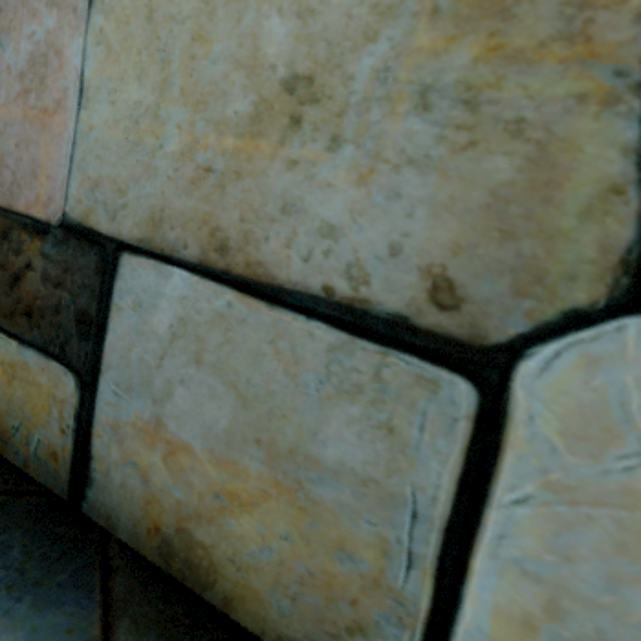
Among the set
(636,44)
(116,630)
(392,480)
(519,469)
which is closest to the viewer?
(636,44)

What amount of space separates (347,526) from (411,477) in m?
0.08

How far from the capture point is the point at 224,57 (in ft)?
1.84

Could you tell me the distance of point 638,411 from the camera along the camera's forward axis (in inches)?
18.9

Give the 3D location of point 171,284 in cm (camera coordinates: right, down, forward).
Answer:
(-17, -4, 64)

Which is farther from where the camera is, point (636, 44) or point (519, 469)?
point (519, 469)

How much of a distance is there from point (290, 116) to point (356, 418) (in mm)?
288

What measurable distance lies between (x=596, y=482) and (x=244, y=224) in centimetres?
35

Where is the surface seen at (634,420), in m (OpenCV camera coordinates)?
(0.22, 0.06, 0.48)

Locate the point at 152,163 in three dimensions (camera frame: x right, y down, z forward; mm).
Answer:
(-189, -177, 621)

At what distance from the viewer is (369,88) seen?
0.51m

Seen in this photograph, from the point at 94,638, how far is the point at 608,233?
58cm

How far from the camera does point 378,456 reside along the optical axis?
1.87ft

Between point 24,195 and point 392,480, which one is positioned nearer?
point 392,480

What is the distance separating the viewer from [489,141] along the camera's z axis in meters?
0.48

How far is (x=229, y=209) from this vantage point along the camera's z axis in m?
0.59

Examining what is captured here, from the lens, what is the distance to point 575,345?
1.60ft

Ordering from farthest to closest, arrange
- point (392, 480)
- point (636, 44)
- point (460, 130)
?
point (392, 480), point (460, 130), point (636, 44)

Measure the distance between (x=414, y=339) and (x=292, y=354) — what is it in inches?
4.8

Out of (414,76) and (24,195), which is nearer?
(414,76)

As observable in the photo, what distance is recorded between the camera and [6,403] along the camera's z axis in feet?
2.62

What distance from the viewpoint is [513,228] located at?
19.1 inches

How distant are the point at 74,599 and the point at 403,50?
632 mm
